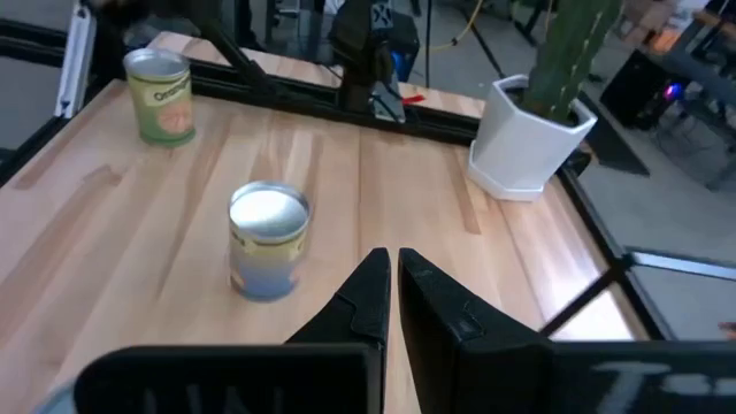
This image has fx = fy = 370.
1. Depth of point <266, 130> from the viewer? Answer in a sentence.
Relative to the camera, point <266, 130> sits at a depth of 55 cm.
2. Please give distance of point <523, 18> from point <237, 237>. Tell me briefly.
Straight-line distance, point <523, 18> to point <237, 237>: 509 cm.
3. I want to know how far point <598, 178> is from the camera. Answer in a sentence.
The camera sees point <598, 178> at a depth of 248 cm.
